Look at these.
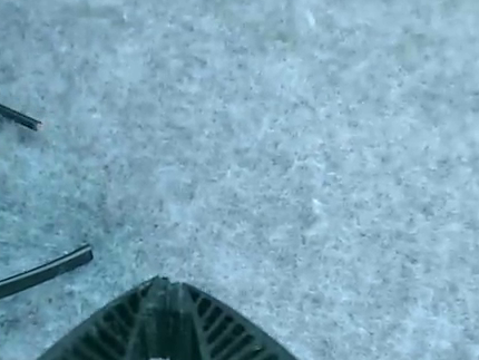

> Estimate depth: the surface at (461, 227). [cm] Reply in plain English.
I'd estimate 17.6 cm.
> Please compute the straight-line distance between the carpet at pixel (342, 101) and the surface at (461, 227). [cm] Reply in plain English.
Just about 5.9 cm.
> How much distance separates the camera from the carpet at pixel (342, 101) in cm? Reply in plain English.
17.9 cm.
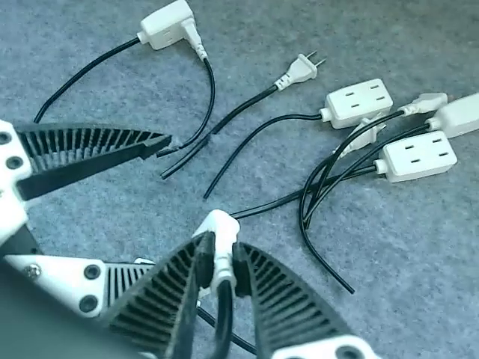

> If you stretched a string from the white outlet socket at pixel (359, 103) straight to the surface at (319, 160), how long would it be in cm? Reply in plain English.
I'd say 5.6 cm.
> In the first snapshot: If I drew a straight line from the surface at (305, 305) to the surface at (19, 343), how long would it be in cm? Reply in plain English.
Around 9.0 cm, point to point.
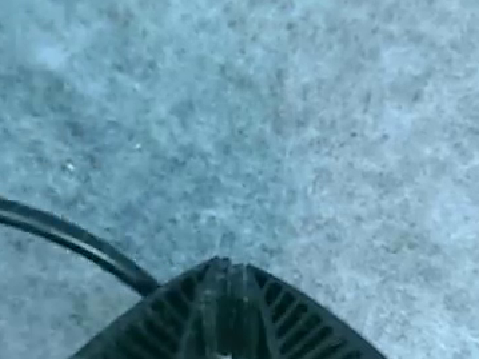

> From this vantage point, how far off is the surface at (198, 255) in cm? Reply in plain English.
12.7 cm from the camera.
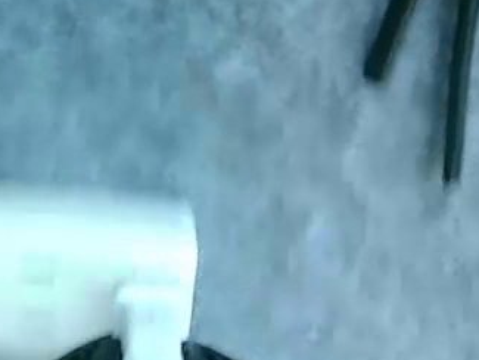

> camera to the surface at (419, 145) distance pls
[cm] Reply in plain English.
Somewhere near 11.7 cm.
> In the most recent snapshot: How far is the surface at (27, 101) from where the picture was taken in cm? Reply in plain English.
Roughly 10.2 cm.
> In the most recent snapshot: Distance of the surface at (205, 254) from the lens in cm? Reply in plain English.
12.4 cm or so.
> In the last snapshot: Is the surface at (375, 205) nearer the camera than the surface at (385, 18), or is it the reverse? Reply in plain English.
The surface at (385, 18), I think.
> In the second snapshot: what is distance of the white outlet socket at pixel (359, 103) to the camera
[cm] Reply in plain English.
About 27.5 cm.
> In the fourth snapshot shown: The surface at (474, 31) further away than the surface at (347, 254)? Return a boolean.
False
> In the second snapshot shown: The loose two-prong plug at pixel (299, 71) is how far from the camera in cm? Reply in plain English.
It's 30.0 cm away.
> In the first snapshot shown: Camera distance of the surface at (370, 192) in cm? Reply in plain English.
It's about 17.3 cm away.
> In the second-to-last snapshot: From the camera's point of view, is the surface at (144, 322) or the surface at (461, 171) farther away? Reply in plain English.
The surface at (461, 171) is further away.
